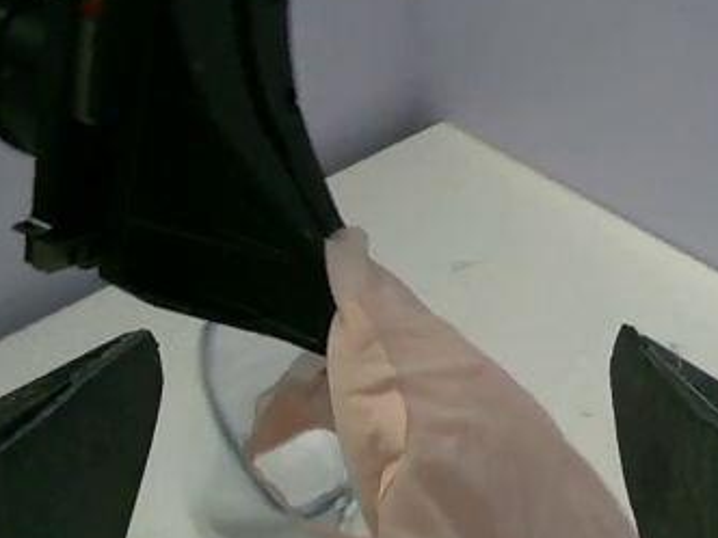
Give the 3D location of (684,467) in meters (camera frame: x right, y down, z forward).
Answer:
(0.042, 0.025, 0.107)

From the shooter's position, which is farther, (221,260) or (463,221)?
(463,221)

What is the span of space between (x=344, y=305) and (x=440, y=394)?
0.037 metres

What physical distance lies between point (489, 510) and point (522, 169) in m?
0.822

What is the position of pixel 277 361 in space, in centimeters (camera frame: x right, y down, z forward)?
(-7.4, 8.6, 80.0)

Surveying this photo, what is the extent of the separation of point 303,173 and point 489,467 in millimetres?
101

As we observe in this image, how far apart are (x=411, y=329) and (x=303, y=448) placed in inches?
18.11

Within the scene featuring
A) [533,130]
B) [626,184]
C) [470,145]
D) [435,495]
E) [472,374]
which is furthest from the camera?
[470,145]

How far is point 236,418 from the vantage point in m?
0.756

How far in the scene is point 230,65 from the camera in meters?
0.237

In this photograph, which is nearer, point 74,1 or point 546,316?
point 74,1

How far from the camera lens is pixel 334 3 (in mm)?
1010

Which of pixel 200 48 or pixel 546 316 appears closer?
pixel 200 48

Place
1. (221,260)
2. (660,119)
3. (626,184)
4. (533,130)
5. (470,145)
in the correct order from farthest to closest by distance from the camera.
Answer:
1. (470,145)
2. (533,130)
3. (626,184)
4. (660,119)
5. (221,260)

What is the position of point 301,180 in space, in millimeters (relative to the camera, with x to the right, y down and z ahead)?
(-16, -25, 243)

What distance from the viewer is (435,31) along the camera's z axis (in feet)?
3.281

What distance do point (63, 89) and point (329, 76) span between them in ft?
2.785

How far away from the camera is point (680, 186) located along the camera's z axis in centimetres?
79.0

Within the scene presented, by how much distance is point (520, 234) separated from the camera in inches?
34.84

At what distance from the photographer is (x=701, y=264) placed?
80.4 cm

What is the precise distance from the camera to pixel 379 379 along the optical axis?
0.668 ft

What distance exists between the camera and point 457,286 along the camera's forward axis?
84.1cm

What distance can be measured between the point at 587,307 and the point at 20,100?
631 mm
